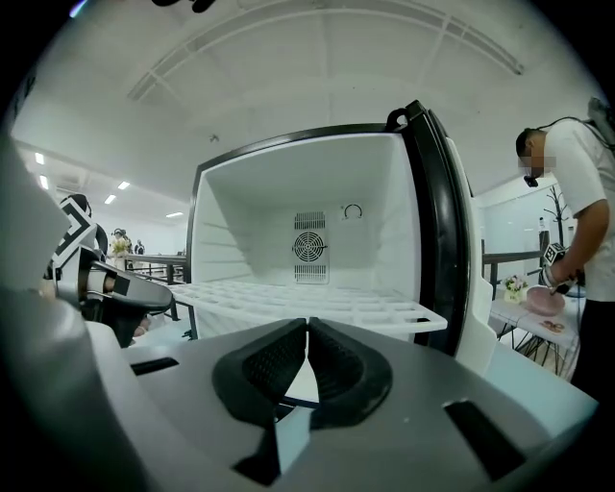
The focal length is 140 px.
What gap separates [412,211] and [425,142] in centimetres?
8.7

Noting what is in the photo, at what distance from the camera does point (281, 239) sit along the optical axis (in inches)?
16.46

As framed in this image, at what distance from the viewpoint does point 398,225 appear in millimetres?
196

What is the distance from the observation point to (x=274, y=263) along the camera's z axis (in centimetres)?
41.9

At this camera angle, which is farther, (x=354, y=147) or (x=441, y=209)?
(x=354, y=147)

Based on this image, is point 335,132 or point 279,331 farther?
point 335,132

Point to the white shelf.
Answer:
(327, 301)

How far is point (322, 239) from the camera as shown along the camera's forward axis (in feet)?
1.276

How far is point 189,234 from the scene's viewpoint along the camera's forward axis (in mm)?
243

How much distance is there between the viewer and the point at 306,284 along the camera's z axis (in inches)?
15.53

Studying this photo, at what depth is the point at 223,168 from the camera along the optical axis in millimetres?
236

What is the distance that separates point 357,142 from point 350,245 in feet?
0.796

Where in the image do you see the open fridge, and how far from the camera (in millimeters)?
[245, 207], 381 millimeters

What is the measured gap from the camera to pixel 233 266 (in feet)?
1.123

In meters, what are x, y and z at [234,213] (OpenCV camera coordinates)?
(-0.191, -0.089, 0.345)

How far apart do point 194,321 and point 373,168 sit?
45.8cm

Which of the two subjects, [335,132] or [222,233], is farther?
[222,233]

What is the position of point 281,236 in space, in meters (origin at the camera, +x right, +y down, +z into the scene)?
(-0.082, -0.034, 0.418)

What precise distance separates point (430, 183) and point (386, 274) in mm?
178
